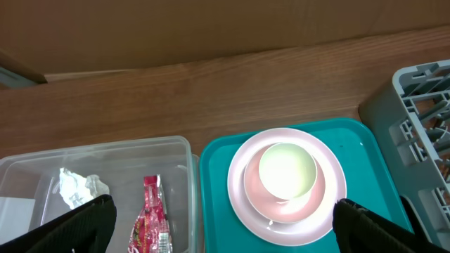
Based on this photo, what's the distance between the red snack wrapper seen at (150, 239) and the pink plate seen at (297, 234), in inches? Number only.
9.0
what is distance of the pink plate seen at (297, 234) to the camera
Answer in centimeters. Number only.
34.1
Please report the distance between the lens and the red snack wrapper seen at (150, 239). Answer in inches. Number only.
14.1
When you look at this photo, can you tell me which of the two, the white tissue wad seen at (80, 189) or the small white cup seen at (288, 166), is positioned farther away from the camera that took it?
white tissue wad
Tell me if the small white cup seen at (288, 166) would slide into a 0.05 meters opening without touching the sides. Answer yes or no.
No.
